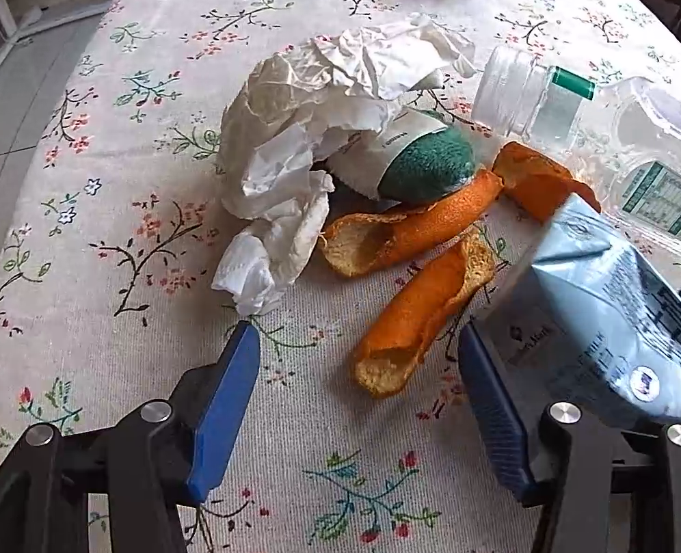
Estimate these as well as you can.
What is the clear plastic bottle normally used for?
Holding drinks
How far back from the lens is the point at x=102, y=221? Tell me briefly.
Roughly 15.4 centimetres.
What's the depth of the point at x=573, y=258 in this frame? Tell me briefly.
10.2 centimetres or so.
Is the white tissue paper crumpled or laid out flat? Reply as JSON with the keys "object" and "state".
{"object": "white tissue paper", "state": "crumpled"}
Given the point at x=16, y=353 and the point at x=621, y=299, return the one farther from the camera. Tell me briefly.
Looks like the point at x=16, y=353.
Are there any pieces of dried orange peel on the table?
Yes, there are.
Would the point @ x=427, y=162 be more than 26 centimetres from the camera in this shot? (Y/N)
N
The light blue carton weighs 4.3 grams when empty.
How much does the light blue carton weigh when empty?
The light blue carton weighs 4.3 grams when empty.
